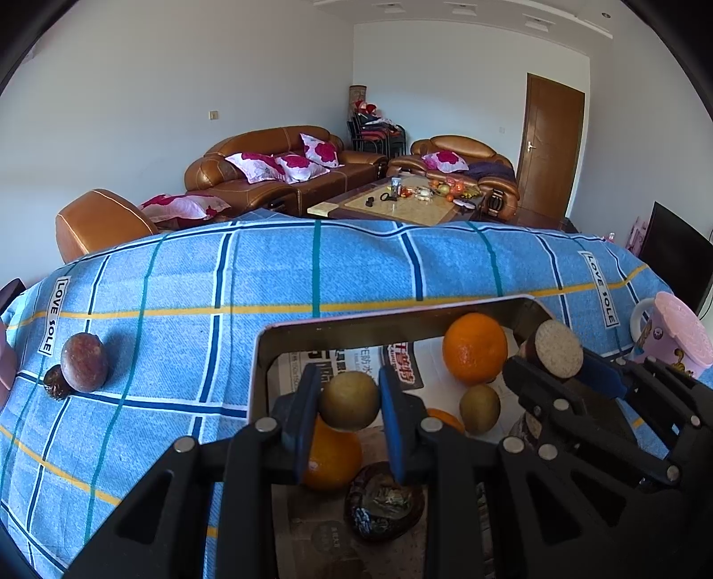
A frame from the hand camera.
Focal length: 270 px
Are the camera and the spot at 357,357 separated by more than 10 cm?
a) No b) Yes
b) Yes
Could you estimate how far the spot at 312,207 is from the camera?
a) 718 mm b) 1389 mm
b) 1389 mm
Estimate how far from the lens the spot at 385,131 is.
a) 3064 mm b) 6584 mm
a) 3064 mm
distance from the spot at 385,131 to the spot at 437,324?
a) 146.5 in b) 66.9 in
a) 146.5 in
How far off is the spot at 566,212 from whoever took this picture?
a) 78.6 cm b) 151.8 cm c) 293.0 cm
c) 293.0 cm
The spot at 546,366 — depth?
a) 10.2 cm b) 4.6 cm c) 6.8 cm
a) 10.2 cm
